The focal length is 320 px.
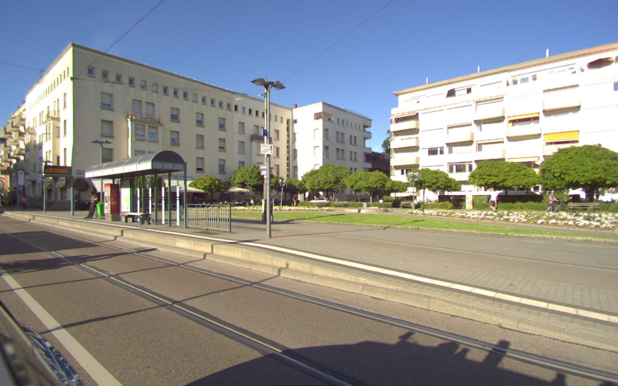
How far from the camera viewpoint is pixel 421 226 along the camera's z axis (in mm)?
15252

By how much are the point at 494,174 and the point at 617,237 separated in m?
19.4

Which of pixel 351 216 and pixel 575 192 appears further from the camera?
pixel 575 192

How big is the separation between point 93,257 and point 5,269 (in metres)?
1.68

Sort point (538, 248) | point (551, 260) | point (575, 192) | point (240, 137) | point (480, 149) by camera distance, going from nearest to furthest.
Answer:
point (551, 260) → point (538, 248) → point (575, 192) → point (480, 149) → point (240, 137)

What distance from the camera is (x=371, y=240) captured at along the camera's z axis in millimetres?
9897

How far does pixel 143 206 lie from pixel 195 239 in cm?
1106

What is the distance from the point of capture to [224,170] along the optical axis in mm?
51862

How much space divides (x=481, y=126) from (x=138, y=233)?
4730cm

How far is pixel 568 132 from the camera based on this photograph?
128 ft

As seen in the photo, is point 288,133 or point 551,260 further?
point 288,133

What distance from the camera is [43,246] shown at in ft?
33.7

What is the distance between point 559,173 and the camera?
86.7 feet

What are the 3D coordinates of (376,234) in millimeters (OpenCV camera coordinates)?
(2688, 1555, 11927)

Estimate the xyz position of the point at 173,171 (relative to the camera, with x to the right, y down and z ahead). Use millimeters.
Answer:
(-5485, -813, 13459)

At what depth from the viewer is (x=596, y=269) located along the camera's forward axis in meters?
6.46

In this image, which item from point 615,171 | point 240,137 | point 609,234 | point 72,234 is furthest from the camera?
point 240,137

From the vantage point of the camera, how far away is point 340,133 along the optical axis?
63347 millimetres

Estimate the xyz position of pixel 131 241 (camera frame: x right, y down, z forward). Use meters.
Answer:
(-5.69, 1.59, 10.57)

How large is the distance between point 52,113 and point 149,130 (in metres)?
13.5

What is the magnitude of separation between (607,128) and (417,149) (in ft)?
72.4

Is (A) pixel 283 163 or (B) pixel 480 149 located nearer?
(B) pixel 480 149

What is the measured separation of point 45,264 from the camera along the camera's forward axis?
737 cm
